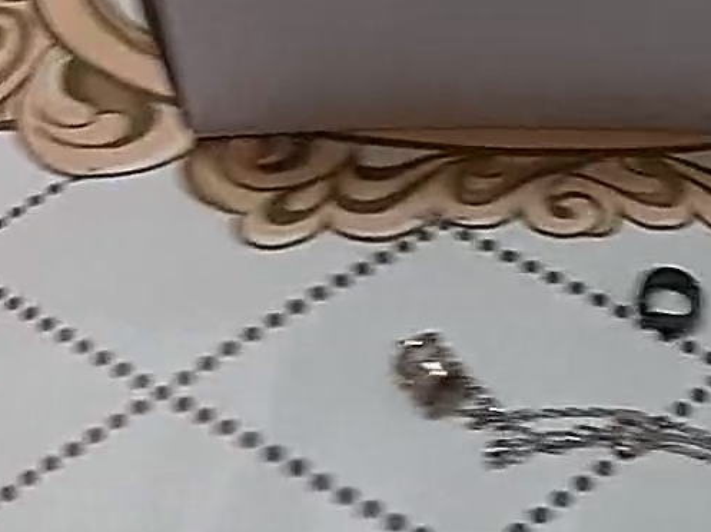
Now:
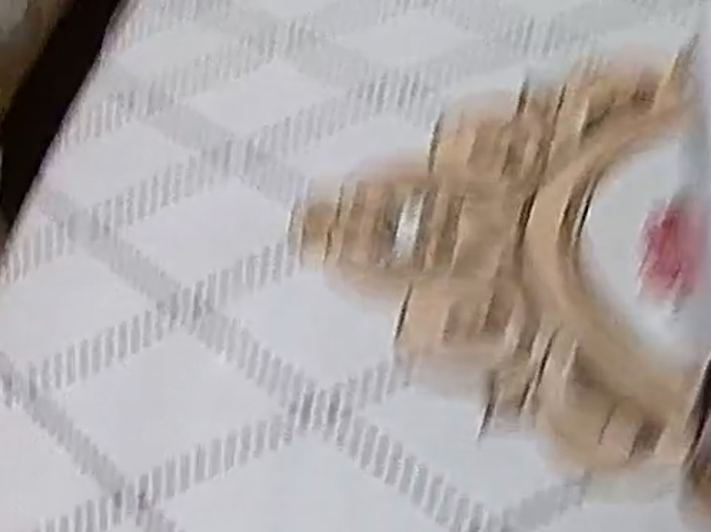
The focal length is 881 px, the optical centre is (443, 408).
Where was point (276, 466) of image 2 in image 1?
out of view
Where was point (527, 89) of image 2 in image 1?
out of view
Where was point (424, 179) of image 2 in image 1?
out of view
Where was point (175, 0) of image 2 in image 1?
out of view
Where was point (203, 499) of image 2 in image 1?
out of view
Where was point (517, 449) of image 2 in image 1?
out of view
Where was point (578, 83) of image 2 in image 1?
out of view
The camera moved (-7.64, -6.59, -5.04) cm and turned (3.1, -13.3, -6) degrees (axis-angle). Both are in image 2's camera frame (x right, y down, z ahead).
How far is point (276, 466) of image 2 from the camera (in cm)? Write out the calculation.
Same point in image 1: out of view, so can't triangulate
Estimated depth ≈ 25.4 cm
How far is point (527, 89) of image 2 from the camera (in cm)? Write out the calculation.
Same point in image 1: out of view, so can't triangulate
Estimated depth ≈ 31.6 cm
